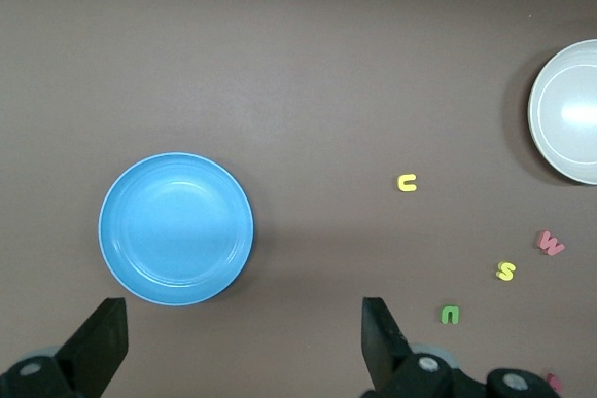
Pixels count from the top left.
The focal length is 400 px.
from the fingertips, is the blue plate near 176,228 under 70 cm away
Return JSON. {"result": true}
